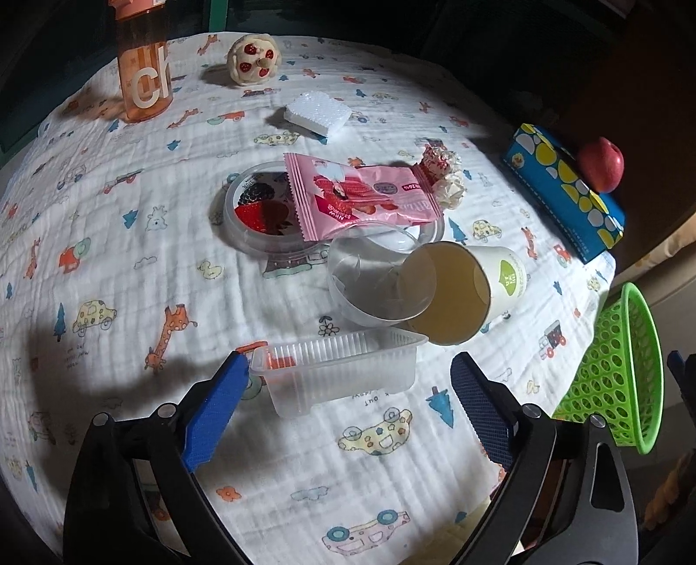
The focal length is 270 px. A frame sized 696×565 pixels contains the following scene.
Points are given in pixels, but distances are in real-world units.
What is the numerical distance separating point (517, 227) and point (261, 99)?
14.48 inches

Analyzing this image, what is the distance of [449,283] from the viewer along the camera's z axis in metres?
0.145

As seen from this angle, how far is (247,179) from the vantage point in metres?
0.192

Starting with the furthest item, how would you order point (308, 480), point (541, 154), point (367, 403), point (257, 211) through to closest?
point (541, 154)
point (257, 211)
point (367, 403)
point (308, 480)

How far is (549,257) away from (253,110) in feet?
1.340

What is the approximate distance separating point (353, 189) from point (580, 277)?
33.0cm

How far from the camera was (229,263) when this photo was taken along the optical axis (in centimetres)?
17.5

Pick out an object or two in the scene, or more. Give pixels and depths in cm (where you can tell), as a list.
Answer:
- pink wrapper [361,198]: 18.8 cm
- orange bottle [142,65]
- tipped paper cup [466,291]: 13.7 cm
- clear plastic tray [337,372]
- white sponge [318,113]: 24.7 cm
- clear cup [374,278]

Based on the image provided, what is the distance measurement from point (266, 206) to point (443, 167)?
157 mm

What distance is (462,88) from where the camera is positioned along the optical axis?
528mm

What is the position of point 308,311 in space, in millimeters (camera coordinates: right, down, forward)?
(-27, 20, 174)

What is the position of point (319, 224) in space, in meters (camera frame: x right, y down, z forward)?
(-0.018, -0.034, 0.158)

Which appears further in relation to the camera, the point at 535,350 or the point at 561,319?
the point at 561,319

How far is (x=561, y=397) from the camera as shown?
7.09 inches

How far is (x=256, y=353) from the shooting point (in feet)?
0.473

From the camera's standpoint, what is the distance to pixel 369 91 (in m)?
0.358

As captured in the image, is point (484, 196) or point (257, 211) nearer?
point (257, 211)

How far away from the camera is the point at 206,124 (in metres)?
0.238
